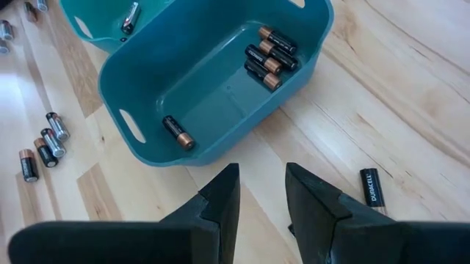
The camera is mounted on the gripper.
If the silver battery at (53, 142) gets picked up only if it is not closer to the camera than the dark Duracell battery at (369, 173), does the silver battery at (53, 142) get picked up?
yes
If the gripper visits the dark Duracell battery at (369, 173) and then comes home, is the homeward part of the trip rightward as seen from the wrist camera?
no
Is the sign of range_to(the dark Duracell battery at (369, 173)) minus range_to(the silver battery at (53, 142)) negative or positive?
negative
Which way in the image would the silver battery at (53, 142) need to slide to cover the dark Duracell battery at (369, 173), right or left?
right
